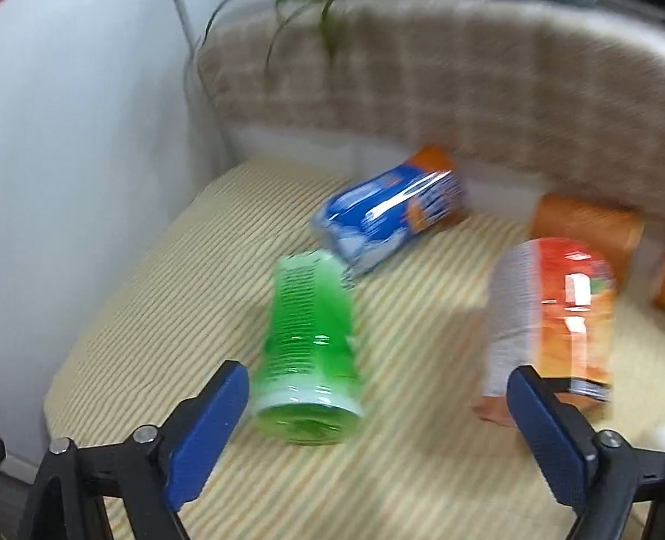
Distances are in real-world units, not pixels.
[INFO] distance from the spot at pixel <140, 139> to the spot at pixel <403, 357>: 0.41 m.
[INFO] depth of the spot at pixel <403, 357>: 0.23 m.
[INFO] closer one (the spot at pixel <208, 225>, the spot at pixel <592, 150>): The spot at pixel <592, 150>.
[INFO] depth to the spot at pixel <413, 266>: 0.28 m.
